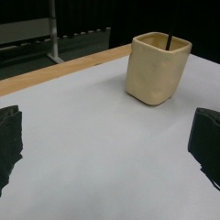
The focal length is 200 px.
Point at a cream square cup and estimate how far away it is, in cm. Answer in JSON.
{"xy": [158, 69], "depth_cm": 32.8}
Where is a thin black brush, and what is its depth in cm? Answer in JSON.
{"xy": [170, 38], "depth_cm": 34.4}
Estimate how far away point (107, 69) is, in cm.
49.7
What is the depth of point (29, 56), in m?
2.015
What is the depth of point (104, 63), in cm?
52.1
